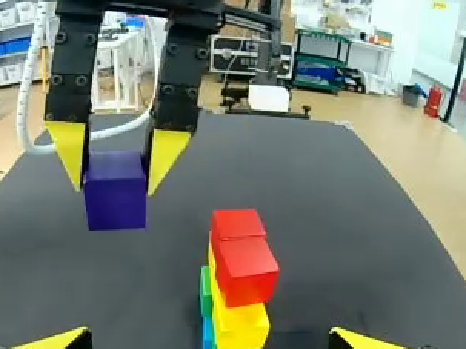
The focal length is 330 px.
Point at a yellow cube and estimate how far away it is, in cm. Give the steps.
Location: (240, 326)
Edges: (213, 311), (264, 308)
Apparent size = √((264 - 213)² + (311 - 308)²) = 51 px
Real size ≈ 3.2 cm
Depth = focal length × real size / apparent size = 330 × 3.2 / 51 = 20.7 cm
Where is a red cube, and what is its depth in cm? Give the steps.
Location: (248, 269)
Edges: (243, 238), (251, 304)
Apparent size = √((251 - 243)² + (304 - 238)²) = 66 px
Real size ≈ 4.1 cm
Depth = focal length × real size / apparent size = 330 × 4.1 / 66 = 20.5 cm
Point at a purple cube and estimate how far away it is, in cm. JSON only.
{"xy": [114, 191], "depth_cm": 15.5}
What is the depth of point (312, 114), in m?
3.018
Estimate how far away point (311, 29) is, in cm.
354.1
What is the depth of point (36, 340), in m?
0.248
